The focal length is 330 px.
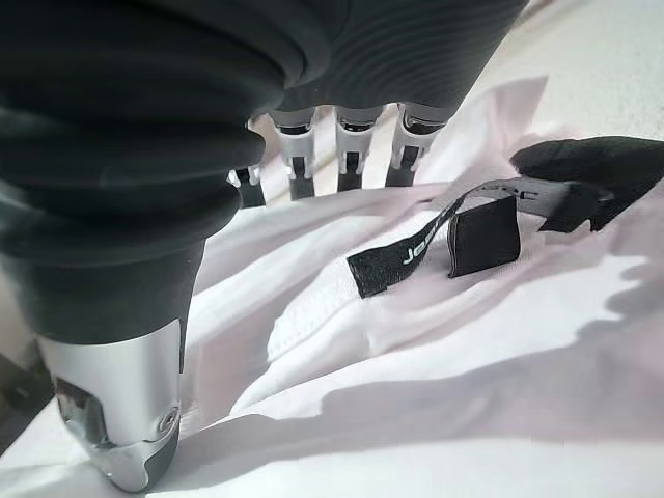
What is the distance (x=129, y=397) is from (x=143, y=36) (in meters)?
0.066

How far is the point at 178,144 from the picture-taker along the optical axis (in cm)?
5.1

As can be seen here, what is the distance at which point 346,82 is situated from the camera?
0.088 m

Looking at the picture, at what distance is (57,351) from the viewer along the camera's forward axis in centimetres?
5.9

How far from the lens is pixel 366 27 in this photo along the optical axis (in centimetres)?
6.7

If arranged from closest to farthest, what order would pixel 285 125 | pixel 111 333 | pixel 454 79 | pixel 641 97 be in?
pixel 111 333
pixel 454 79
pixel 285 125
pixel 641 97

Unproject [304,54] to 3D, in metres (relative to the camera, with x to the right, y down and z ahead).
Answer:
(-0.002, -0.039, 0.062)

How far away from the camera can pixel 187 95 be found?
48 millimetres

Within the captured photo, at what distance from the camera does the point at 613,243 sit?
0.161 meters

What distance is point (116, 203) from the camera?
0.163ft

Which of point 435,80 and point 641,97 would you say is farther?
point 641,97

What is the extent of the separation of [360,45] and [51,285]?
0.248 ft

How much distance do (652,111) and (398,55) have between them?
0.255 metres

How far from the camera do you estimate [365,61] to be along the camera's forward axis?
0.259 feet

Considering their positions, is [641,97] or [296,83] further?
[641,97]

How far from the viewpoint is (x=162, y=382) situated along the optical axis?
73mm

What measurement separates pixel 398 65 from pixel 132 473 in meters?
0.125

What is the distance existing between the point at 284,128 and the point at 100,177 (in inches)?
3.64

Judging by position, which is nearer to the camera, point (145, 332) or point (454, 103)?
point (145, 332)

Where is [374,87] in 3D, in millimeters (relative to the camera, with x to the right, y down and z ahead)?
(16, -49, 92)

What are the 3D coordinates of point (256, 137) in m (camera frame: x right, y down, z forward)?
(-0.012, -0.026, 0.069)

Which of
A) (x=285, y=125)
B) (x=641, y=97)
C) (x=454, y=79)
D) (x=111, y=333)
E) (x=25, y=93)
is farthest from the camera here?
(x=641, y=97)
